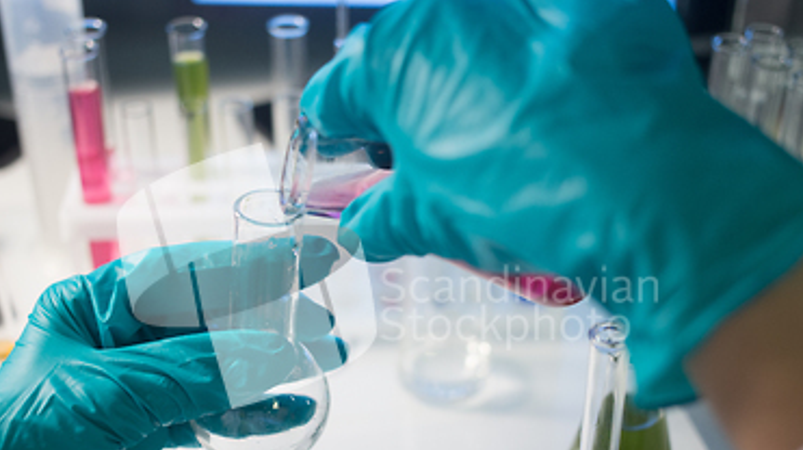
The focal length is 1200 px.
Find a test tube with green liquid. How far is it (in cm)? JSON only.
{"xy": [191, 81], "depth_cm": 77.7}
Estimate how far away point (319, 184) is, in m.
0.552
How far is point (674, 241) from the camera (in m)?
0.409
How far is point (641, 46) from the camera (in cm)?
43.9
